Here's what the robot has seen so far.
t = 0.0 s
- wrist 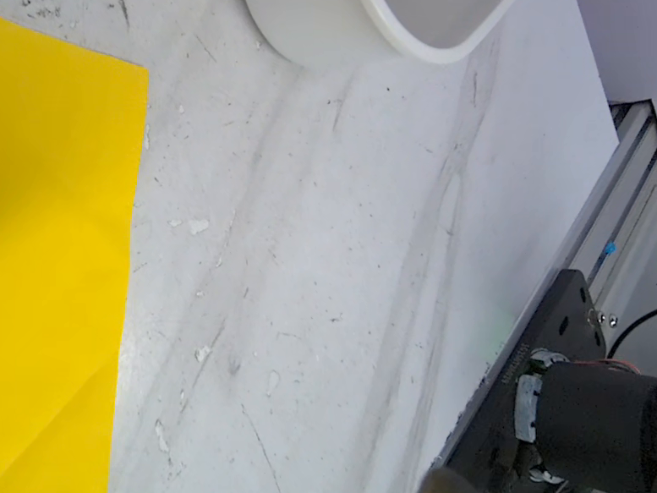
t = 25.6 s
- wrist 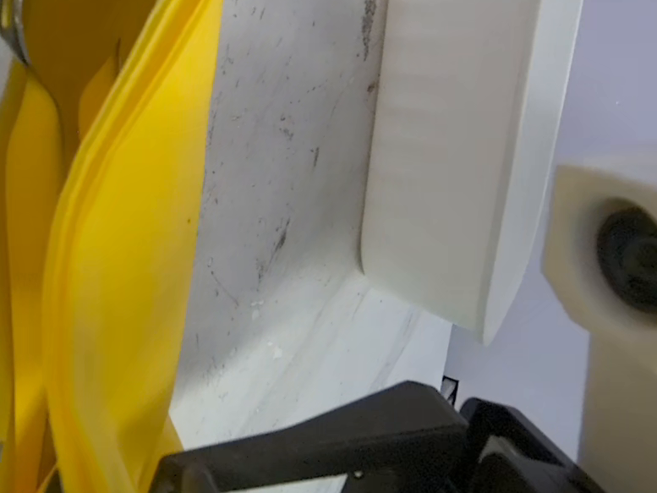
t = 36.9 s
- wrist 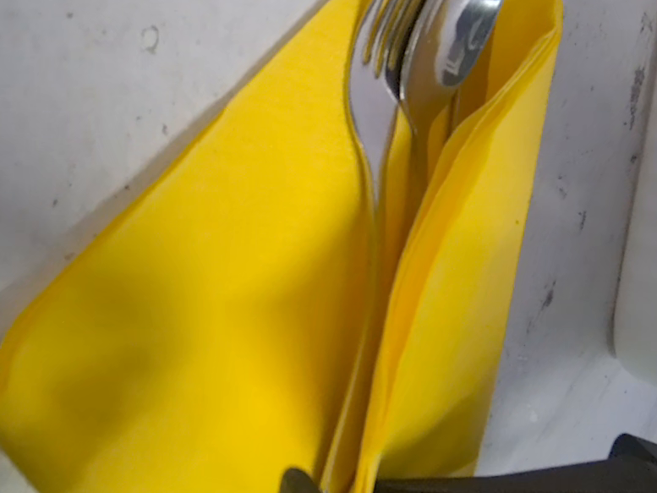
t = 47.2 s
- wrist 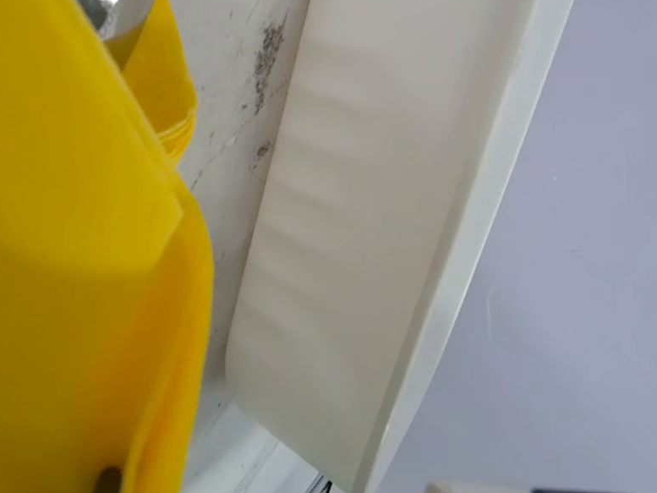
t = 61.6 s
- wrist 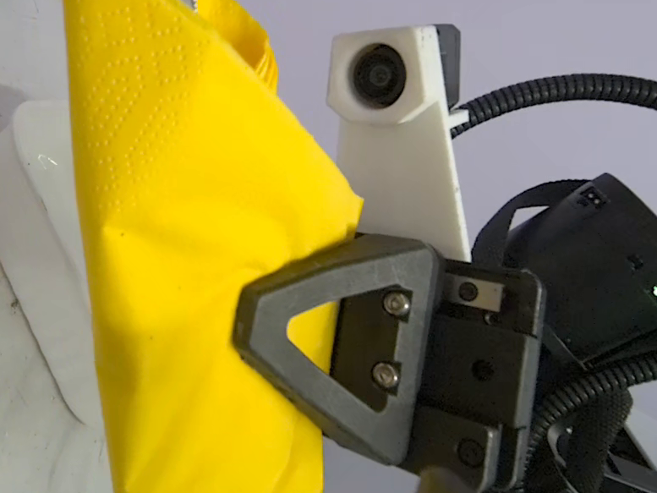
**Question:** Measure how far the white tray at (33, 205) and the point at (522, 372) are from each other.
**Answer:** 11.4in

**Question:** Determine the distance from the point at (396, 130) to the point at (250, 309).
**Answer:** 4.0in

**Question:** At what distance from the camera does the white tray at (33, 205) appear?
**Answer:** 13.7in

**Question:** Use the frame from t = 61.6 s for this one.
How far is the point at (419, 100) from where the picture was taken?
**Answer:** 8.4in

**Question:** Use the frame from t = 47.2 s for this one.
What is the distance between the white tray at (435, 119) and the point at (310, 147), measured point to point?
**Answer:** 1.6in

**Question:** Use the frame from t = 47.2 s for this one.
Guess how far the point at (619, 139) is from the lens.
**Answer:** 21.7in

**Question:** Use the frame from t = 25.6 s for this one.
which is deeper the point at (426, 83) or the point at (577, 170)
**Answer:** the point at (426, 83)

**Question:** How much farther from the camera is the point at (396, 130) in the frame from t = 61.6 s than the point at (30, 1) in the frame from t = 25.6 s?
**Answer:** 4.9in

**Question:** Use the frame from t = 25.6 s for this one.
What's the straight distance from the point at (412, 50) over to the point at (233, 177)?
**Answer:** 4.9in

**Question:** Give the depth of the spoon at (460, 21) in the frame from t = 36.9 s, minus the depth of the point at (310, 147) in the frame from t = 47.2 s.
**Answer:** -1.6in

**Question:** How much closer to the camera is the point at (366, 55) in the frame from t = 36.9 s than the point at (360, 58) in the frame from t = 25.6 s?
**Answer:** 5.4in

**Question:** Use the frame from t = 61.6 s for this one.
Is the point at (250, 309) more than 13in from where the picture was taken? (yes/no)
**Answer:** no

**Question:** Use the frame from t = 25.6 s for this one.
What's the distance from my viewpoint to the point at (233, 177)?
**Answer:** 7.9in

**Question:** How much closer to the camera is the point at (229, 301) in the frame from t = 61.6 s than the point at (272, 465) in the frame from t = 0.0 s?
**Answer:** 4.3in

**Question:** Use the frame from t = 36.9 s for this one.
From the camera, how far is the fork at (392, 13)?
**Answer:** 5.8in

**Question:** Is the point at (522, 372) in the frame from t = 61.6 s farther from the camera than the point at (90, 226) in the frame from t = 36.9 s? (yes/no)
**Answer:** yes

